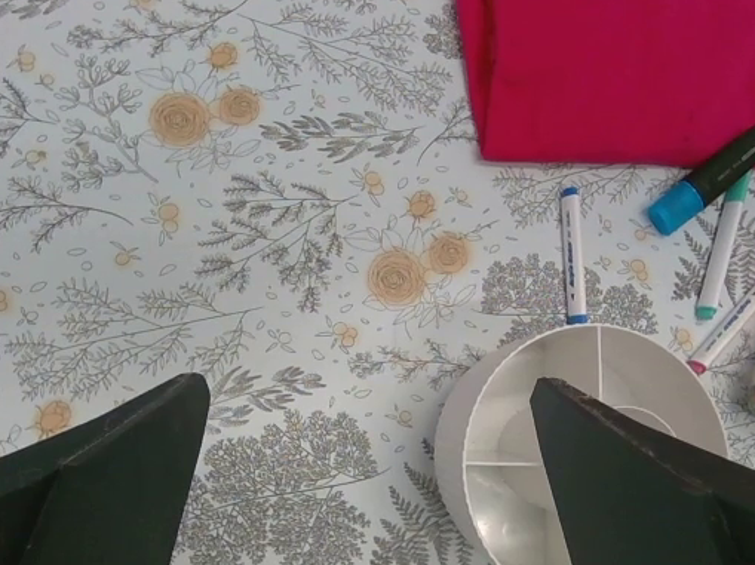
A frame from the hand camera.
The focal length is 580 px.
Prompt: If rows were numbered upward starting from the bottom edge, which of the blue-capped marker at (568, 197) or the pink-capped white marker at (717, 341) would be in a lower-numbered row?
Response: The pink-capped white marker.

Prompt: To tow the blue cap at (680, 202) further from the centre of the photo, which side of it should the rope be tied to, left or right?
Response: Right.

Prompt: Judging by the camera image, is 'the gripper is not to the left of the blue-capped marker at (568, 197)' true or false?
Response: False.

Prompt: If a pointer landed on the blue-capped marker at (568, 197) when it was meant for the pink-capped white marker at (717, 341), which direction would correct it, right or left?
Response: Right.

Prompt: Would the blue cap at (680, 202) have to move rightward in the picture to reach its centre?
Response: No.

Prompt: If you counted objects on each side of the photo's vertical midline, which side's count, right or left, would include the pink-capped white marker at (717, 341)?
Response: Right.

